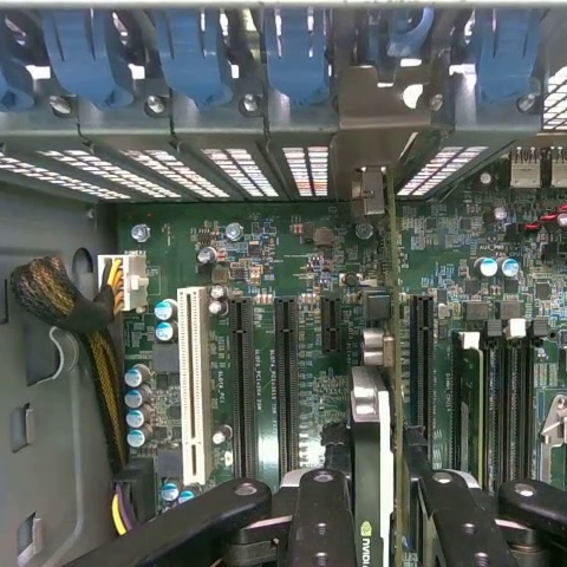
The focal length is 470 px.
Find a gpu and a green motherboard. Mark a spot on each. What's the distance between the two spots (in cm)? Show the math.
Gpu: pixel (375, 473), depth ≈ 13.1 cm
Green motherboard: pixel (535, 307), depth ≈ 21.7 cm
Gap in the image plane ≈ 9.1 cm
Depth gap = 21.7 - 13.1 = 8.6 cm
Distance = √(gap in the image plane² + depth gap²) = √(9.1² + 8.6²) = 12.5 cm
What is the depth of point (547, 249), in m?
0.21
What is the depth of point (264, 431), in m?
0.21
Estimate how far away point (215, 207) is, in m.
0.21
